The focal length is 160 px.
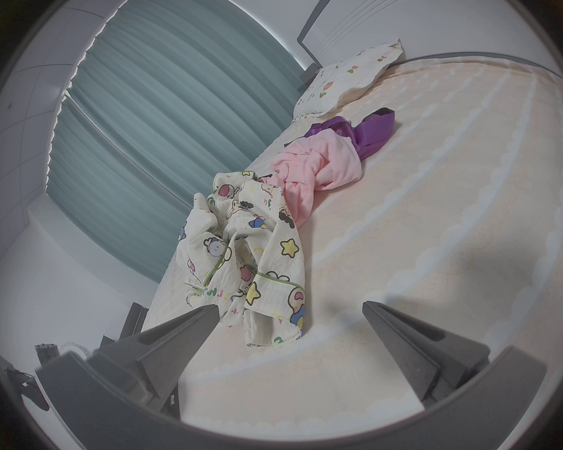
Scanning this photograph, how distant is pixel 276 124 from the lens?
50.38 inches

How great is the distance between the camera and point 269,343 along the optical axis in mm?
141

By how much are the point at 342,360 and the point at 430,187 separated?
0.586ft

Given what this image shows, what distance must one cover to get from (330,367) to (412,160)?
0.236 metres

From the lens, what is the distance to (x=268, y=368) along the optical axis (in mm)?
128

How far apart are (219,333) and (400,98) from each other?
580 millimetres

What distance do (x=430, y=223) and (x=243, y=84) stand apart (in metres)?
1.559

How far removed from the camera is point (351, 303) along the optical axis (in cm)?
12.0

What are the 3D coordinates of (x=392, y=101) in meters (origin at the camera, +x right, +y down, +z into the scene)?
(0.248, -0.281, 0.253)

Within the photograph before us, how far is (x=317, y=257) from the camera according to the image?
0.588 ft

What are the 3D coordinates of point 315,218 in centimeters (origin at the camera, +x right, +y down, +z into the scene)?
(4.9, -0.9, 22.4)

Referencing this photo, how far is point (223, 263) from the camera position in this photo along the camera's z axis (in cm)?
15.2

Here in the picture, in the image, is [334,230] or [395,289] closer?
[395,289]

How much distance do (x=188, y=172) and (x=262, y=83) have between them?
3.429 ft

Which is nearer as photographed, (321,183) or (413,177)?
(413,177)

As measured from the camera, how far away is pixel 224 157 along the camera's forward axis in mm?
1357

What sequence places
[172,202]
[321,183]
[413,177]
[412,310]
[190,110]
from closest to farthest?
[412,310]
[413,177]
[321,183]
[190,110]
[172,202]

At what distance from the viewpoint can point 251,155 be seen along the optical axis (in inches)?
54.69

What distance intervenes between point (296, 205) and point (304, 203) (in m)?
0.012

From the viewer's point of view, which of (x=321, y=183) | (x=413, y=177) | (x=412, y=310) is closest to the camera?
(x=412, y=310)

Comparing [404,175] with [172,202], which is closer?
[404,175]

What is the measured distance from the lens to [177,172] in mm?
1343

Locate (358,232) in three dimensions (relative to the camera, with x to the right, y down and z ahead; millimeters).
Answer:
(82, 8, 159)
